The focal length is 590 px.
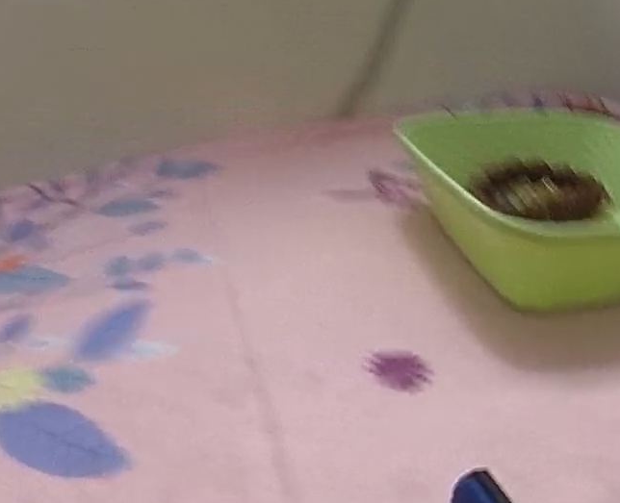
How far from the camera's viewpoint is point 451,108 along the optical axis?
0.553 metres

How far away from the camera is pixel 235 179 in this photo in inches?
17.83

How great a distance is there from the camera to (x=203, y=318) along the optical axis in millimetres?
282

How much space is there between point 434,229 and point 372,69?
21.3 centimetres

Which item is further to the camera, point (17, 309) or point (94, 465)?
point (17, 309)

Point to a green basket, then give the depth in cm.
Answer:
(574, 276), 25.5 cm

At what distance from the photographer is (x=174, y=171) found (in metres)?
0.476

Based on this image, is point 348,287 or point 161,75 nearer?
point 348,287

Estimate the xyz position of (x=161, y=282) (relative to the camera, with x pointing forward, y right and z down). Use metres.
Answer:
(0.316, -0.081, 0.016)

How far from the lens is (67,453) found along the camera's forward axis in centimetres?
20.4

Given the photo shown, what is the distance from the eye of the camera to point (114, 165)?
47.7 centimetres

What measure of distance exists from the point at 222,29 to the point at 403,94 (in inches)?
6.93

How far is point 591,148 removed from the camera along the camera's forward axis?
1.280 ft

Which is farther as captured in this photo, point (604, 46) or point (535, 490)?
point (604, 46)

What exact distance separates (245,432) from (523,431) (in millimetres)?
107

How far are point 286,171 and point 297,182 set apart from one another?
0.024 metres

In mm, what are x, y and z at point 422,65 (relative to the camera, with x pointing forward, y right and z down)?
(525, 107, -171)

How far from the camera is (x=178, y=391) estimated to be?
9.28 inches
